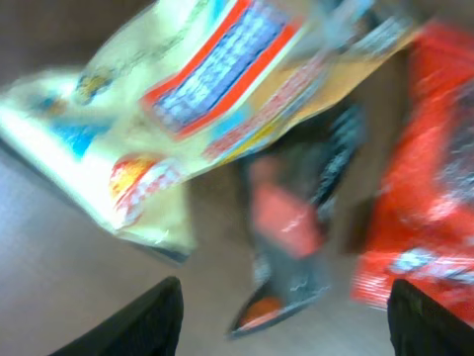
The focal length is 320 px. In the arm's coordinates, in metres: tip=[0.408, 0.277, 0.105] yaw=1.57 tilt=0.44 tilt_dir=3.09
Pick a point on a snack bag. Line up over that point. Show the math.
Snack bag: pixel (462, 226)
Spot straight below the gripper: (280, 234)
Offset right in the image ≈ 0.099 m
Offset up in the image ≈ 0.009 m
Image right, in the arm's axes = (cos(yaw), sin(yaw)) = (cos(1.57), sin(1.57)) = (0.001, 1.000)
Image up, in the arm's axes = (-sin(yaw), cos(yaw)) = (-1.000, 0.001)
Move = offset right × image right + offset up × image up = 0.099 × (0.001, 1.000) + 0.009 × (-1.000, 0.001) = (-0.009, 0.099) m
Target = tip + move = (0.408, 0.277) + (-0.009, 0.099) = (0.399, 0.376) m
Distance to move = √((-0.009)² + 0.099²) = 0.099 m
Already lined up (within 0.02 m)? 0.099 ≥ 0.02, so no
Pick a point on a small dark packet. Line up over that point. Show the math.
Small dark packet: pixel (291, 173)
Spot straight below the gripper: (280, 234)
Offset right in the image ≈ 0.007 m
Offset up in the image ≈ 0.039 m
Image right, in the arm's axes = (cos(yaw), sin(yaw)) = (cos(1.57), sin(1.57)) = (0.001, 1.000)
Image up, in the arm's axes = (-sin(yaw), cos(yaw)) = (-1.000, 0.001)
Move = offset right × image right + offset up × image up = 0.007 × (0.001, 1.000) + 0.039 × (-1.000, 0.001) = (-0.039, 0.007) m
Target = tip + move = (0.408, 0.277) + (-0.039, 0.007) = (0.369, 0.284) m
Distance to move = √((-0.039)² + 0.007²) = 0.040 m
Already lined up (within 0.02 m)? 0.040 ≥ 0.02, so no
